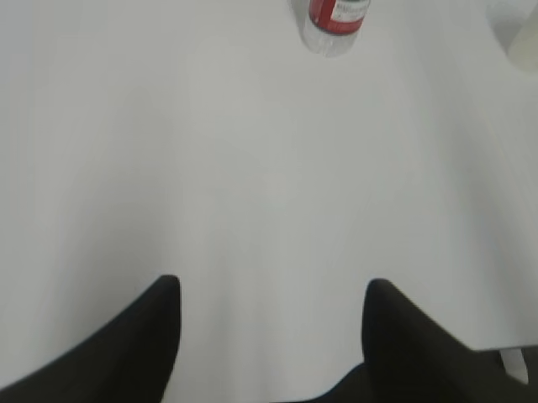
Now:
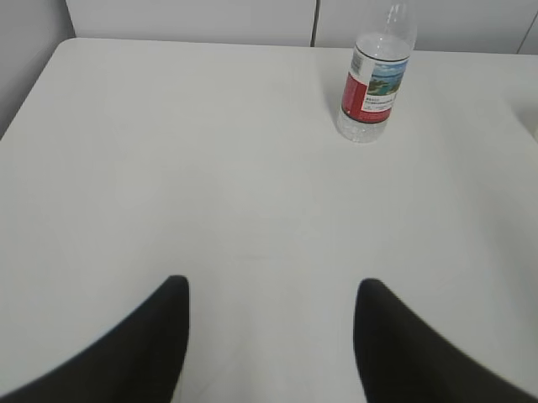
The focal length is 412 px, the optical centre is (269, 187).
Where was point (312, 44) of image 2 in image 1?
out of view
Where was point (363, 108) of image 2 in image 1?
[333, 17]
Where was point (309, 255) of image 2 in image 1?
[269, 185]
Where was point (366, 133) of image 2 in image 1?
[335, 46]
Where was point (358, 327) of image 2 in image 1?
on the gripper
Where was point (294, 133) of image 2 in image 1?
[255, 44]
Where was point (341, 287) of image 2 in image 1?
[301, 219]
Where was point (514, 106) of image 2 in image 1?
[492, 18]
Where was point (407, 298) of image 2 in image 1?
[367, 229]
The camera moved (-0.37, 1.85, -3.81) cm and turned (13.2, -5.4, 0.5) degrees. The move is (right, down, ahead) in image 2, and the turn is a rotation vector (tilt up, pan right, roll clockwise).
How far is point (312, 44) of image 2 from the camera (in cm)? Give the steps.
Match in image 1: out of view, so can't triangulate
Depth by eye ≈ 74.2 cm
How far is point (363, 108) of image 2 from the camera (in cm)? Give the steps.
Match in image 1: (333, 17)
Lens distortion: small
Corrected for the turn = (333, 17) rotated by (-13.2, 5.4, -0.5) degrees = (367, 117)
Shift in y = 117 - 108 = 9 px, too small to triangulate
Depth by eye ≈ 49.6 cm
